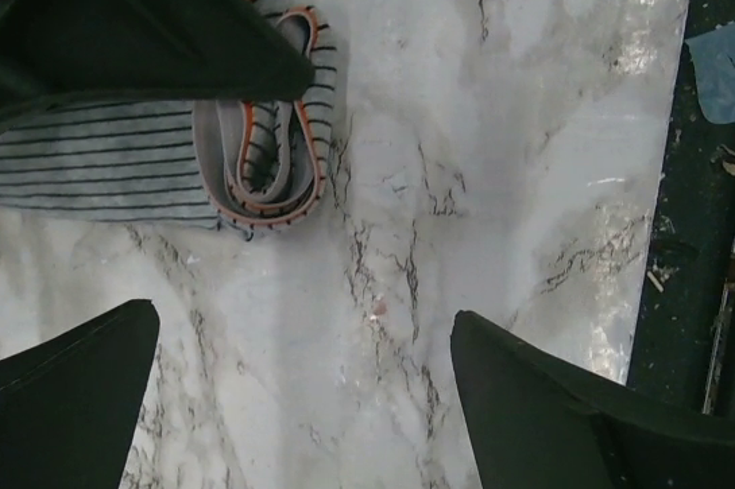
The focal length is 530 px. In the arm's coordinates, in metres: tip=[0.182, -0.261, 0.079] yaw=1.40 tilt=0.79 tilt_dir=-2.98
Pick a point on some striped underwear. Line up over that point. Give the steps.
Striped underwear: at (213, 165)
Spot straight below the gripper: (351, 284)
Gap right in the picture: about -0.041 m
Gap up in the picture: about 0.046 m
Picture right, in the arm's axes = (cos(yaw), sin(yaw)) = (cos(1.40), sin(1.40)) = (0.170, 0.985)
Picture up, in the arm's axes = (-sin(yaw), cos(yaw)) = (-0.985, 0.170)
Move = gap right * picture right + gap up * picture up = -0.041 * (0.170, 0.985) + 0.046 * (-0.985, 0.170) = (-0.052, -0.033) m
Target = tip + move = (0.182, -0.261) + (-0.052, -0.033) = (0.130, -0.294) m
Distance to move = sqrt((-0.052)^2 + (-0.033)^2) = 0.062 m
Lined up to begin with (within 0.02 m)? 0.062 >= 0.02, so no
